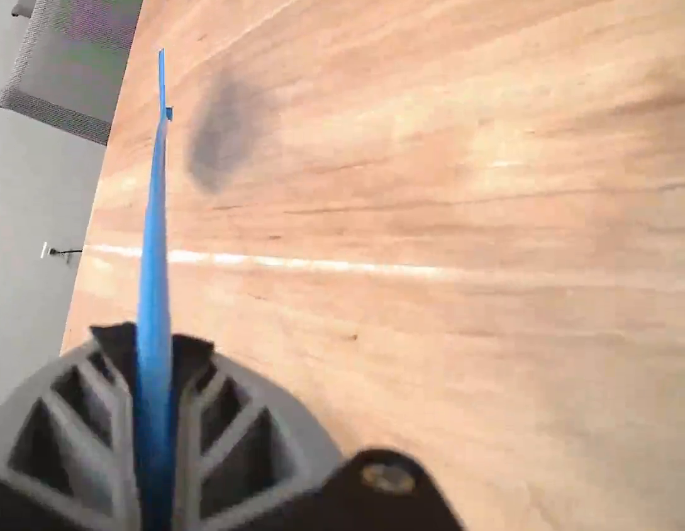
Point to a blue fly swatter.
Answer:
(156, 241)

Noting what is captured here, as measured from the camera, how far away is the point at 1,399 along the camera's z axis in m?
2.344

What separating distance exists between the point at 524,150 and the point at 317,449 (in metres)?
0.189

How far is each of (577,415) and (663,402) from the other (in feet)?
0.095

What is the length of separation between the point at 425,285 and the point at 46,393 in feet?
0.665

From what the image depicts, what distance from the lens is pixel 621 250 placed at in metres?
0.212

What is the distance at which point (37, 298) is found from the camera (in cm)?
240.8

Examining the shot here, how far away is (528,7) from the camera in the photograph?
0.261 metres

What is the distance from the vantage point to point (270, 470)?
3.87 inches

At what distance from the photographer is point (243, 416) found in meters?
0.097

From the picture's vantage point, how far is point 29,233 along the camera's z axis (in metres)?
2.371

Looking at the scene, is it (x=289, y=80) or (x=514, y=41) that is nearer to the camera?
(x=514, y=41)

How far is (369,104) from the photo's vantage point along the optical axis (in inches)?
13.33

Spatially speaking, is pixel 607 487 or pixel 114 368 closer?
pixel 114 368

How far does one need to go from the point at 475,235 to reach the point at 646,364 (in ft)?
0.278

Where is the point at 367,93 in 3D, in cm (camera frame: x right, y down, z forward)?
(1.7, -9.3, 34.3)

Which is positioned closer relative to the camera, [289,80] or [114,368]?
[114,368]

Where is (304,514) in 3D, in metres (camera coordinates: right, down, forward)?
(-0.004, 0.030, 0.078)
